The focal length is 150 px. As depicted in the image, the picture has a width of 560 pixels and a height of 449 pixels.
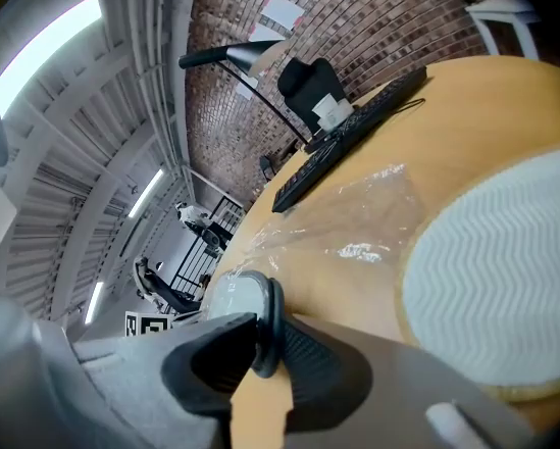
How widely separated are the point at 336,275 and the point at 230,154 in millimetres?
3196

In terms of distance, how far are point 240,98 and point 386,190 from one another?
218.5 cm

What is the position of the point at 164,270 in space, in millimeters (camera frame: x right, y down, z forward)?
(-3683, 1436, 4031)

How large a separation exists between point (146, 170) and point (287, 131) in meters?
3.553

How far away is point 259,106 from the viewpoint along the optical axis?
1624mm

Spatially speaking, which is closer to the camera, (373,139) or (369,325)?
(369,325)

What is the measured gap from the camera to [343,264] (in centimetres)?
14.3

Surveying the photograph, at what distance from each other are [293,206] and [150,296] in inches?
67.93

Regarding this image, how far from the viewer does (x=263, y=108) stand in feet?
5.354

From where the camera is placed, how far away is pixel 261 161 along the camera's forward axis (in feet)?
7.959

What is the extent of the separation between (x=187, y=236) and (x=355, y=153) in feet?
17.327

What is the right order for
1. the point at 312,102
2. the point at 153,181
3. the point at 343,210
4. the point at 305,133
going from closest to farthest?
the point at 343,210
the point at 312,102
the point at 305,133
the point at 153,181

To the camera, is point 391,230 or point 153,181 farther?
point 153,181

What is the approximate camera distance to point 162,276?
156.55 inches

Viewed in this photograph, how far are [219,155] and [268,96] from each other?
190.8cm

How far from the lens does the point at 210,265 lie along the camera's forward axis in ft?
14.696

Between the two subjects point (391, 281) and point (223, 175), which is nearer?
point (391, 281)

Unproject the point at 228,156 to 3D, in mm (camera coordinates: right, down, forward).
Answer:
(-1008, -1383, 2900)

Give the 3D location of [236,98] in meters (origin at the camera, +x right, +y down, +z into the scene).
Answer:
(-0.521, -1.595, 1.614)

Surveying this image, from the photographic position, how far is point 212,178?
4195 mm

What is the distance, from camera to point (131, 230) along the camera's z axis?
10.243ft

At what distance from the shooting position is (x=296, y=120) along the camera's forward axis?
5.327 ft

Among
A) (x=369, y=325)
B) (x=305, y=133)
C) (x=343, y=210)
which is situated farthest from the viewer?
(x=305, y=133)
